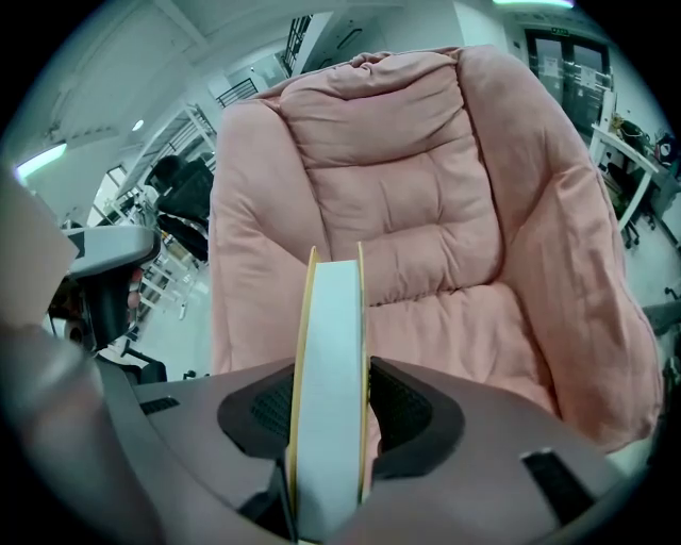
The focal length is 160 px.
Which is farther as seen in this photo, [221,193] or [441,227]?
[441,227]

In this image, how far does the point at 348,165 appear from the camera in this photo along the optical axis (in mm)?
267

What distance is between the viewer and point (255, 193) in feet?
0.713

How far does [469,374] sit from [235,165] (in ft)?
1.763

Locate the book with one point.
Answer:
[329, 405]

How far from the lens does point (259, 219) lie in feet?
0.754

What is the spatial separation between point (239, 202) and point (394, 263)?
0.292 m

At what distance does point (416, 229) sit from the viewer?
0.980 feet

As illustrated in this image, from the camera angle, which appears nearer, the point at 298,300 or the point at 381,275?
the point at 298,300

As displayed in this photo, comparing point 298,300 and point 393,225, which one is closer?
point 298,300

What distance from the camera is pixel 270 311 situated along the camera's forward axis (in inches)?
8.19

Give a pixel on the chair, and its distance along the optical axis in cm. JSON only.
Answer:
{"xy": [425, 191], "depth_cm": 25.9}

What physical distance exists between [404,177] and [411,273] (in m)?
0.186

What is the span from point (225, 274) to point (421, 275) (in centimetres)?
34.3

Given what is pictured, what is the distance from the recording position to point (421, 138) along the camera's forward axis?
22.0 centimetres

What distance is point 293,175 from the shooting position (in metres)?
0.247

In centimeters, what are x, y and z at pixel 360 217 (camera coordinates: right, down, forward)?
(3.9, -11.4, 28.8)

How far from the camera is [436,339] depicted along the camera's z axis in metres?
0.264

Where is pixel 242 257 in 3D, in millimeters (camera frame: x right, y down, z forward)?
(-141, -31, 210)
